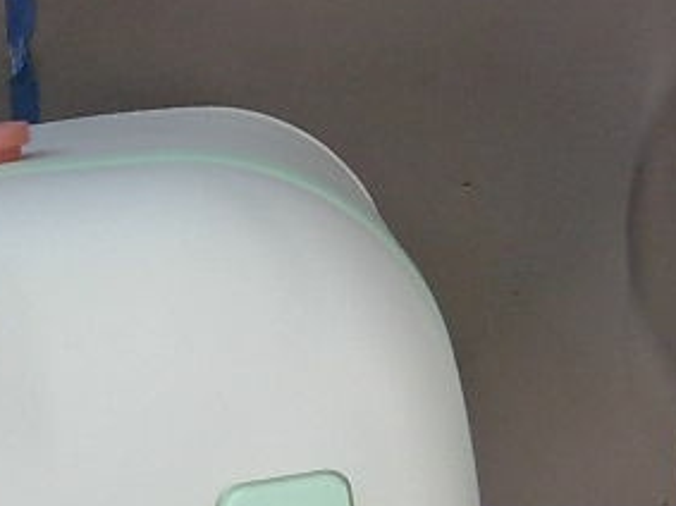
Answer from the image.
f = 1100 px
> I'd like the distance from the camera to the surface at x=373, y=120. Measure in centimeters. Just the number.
38.1
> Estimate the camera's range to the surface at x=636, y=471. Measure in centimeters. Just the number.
41.7
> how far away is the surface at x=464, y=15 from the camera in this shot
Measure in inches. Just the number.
14.7
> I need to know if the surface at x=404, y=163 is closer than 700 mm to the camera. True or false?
true
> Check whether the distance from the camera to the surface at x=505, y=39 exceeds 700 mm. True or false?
false
